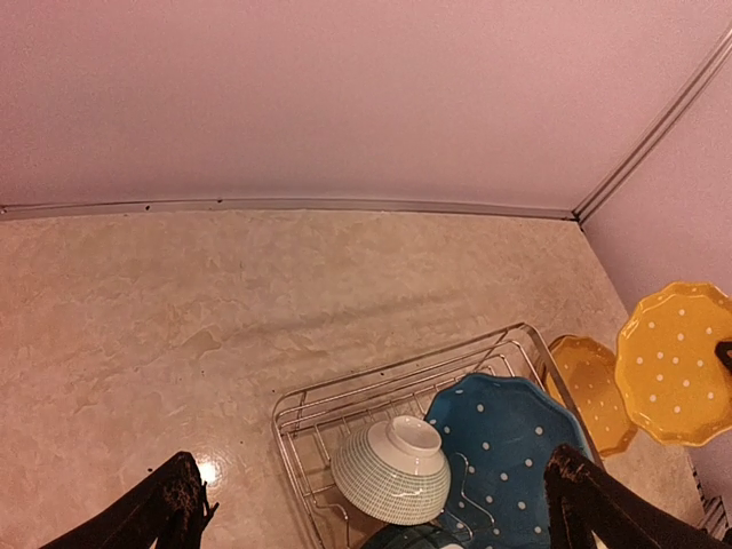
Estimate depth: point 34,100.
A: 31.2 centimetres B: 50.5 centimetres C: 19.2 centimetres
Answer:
A: 31.2 centimetres
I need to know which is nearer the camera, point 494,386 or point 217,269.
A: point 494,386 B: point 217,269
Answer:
A: point 494,386
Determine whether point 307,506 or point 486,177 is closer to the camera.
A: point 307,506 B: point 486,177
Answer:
A: point 307,506
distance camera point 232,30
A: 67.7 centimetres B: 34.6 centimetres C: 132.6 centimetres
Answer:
B: 34.6 centimetres
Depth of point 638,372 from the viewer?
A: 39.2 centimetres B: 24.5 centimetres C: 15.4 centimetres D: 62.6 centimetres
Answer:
A: 39.2 centimetres
